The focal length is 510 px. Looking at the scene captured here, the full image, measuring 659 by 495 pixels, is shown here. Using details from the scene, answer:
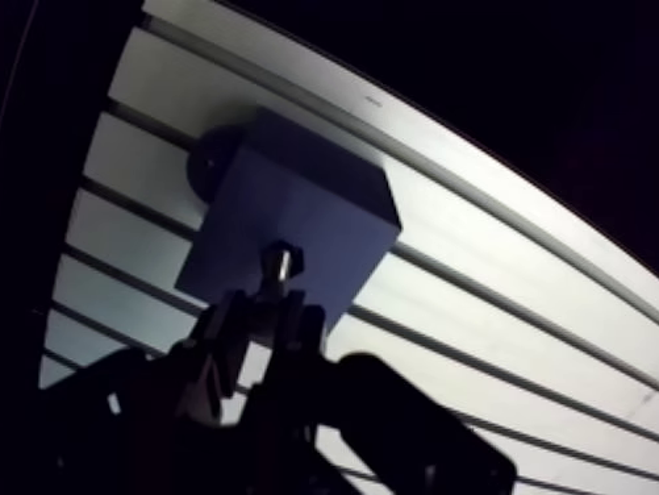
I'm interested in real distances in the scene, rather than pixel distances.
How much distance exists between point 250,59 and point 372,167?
8.4 cm

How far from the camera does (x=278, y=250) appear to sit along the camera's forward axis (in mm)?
204

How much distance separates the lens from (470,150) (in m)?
0.263

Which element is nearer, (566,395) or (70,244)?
(70,244)

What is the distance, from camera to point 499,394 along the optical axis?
353mm

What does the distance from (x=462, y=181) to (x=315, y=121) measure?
0.295 feet

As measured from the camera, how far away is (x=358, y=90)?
248mm

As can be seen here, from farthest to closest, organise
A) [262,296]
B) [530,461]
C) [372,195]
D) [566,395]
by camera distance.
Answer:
[530,461] → [566,395] → [372,195] → [262,296]

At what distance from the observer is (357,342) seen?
326 millimetres

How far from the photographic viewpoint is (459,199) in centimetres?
27.7

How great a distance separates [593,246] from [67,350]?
373 millimetres

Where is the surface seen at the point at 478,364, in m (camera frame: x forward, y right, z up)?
(0.344, 0.106, -0.083)

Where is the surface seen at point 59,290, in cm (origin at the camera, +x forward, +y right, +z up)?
(30.4, -18.2, -2.7)

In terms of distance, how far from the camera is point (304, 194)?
0.200m

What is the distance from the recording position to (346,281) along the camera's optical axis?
0.719 ft

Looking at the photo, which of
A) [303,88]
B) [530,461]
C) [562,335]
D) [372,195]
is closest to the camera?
[372,195]

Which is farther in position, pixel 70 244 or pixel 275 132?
pixel 70 244

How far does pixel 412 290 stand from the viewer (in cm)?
30.6

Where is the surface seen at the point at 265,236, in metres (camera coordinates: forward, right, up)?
(0.208, -0.027, 0.005)

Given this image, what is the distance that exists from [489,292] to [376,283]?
7.7cm

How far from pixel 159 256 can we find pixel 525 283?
0.749 feet

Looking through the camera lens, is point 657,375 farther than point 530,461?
No

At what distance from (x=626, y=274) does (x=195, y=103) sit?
294 mm
